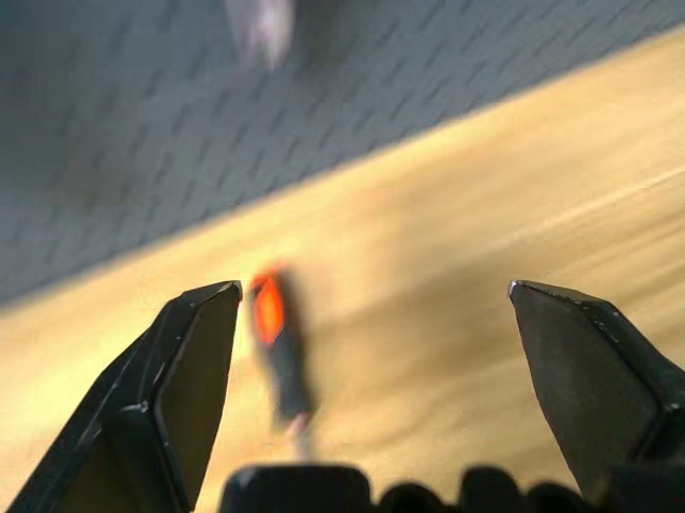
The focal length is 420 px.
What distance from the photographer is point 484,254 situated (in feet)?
0.777

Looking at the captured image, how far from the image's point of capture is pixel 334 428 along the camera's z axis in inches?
8.38

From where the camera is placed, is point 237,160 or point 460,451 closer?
point 460,451

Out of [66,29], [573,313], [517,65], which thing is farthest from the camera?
[517,65]

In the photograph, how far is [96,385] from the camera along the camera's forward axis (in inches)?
2.57

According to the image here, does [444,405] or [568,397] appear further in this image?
[444,405]

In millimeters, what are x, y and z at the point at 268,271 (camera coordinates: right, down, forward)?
(-47, 8, 269)

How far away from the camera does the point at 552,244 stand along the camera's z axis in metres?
0.230

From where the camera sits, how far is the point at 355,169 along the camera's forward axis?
0.289 meters

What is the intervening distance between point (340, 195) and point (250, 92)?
0.087m

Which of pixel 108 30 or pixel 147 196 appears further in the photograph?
pixel 147 196

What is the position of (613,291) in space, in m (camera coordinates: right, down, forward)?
(0.136, 0.016, 0.211)

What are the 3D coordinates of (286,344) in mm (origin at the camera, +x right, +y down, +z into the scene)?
(-31, 47, 236)

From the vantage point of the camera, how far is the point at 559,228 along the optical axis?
23.3 cm

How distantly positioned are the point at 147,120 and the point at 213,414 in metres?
0.195

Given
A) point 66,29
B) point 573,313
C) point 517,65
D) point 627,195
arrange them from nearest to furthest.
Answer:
point 573,313
point 66,29
point 627,195
point 517,65

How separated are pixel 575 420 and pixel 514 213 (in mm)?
183

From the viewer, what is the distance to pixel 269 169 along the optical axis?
0.916ft

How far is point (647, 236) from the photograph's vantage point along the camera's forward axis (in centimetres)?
22.0

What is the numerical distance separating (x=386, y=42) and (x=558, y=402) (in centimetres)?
20.2

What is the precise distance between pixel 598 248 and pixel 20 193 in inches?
12.81

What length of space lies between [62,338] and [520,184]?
31.7cm

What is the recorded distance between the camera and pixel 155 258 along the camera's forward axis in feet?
0.988
